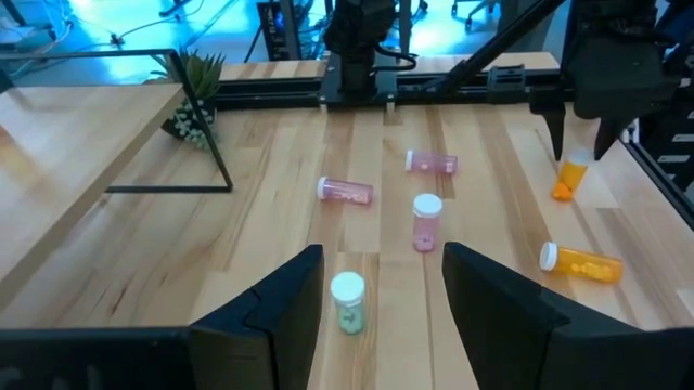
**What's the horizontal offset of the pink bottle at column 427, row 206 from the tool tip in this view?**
6.0 centimeters to the right, approximately.

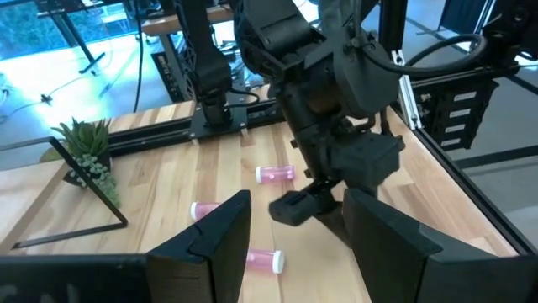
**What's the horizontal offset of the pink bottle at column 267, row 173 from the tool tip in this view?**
1.8 centimeters to the left, approximately.

